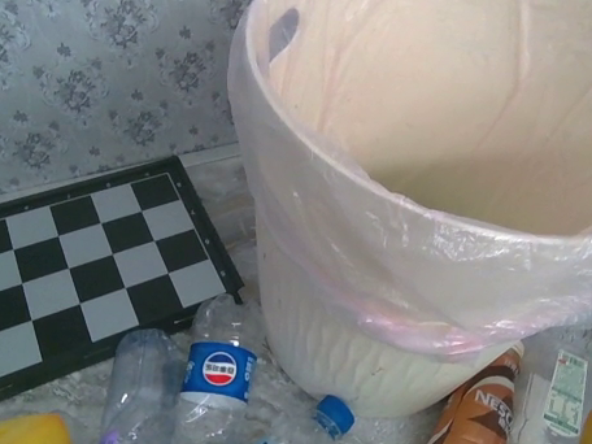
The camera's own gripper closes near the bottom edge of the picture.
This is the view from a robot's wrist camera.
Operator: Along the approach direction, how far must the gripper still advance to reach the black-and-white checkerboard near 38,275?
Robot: 32.6 centimetres
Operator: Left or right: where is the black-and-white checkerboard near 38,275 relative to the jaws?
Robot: left
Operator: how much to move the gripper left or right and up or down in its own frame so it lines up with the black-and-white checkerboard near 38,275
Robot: left: 25.3 centimetres, down: 14.4 centimetres
